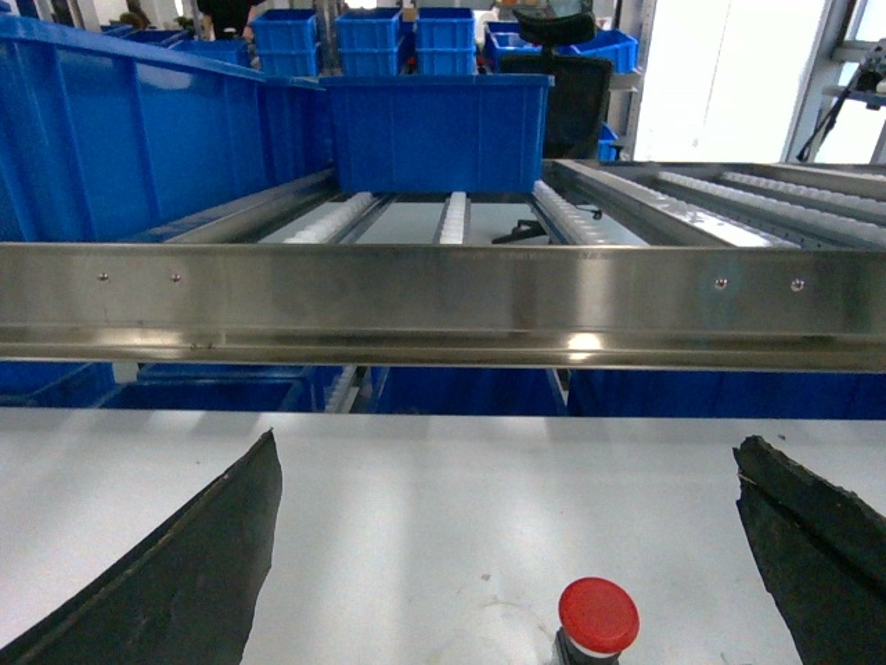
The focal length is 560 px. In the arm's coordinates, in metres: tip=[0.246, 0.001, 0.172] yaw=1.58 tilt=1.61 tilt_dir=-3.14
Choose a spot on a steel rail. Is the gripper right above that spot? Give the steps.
Steel rail: at (443, 297)
Spot straight below the gripper: below the picture
Error right in the picture ~ -0.014 m
Error up in the picture ~ 0.301 m
Picture right, in the arm's axes = (cos(yaw), sin(yaw)) = (cos(1.58), sin(1.58)) = (-0.009, 1.000)
Picture up, in the arm's axes = (-sin(yaw), cos(yaw)) = (-1.000, -0.009)
Move = error right * picture right + error up * picture up = -0.014 * (-0.009, 1.000) + 0.301 * (-1.000, -0.009) = (-0.301, -0.017) m
Goal = tip + move = (0.246, 0.001) + (-0.301, -0.017) = (-0.055, -0.016) m
Distance to move = sqrt((-0.301)**2 + (-0.017)**2) = 0.301 m
Lined up (within 0.02 m)? 0.301 >= 0.02, so no
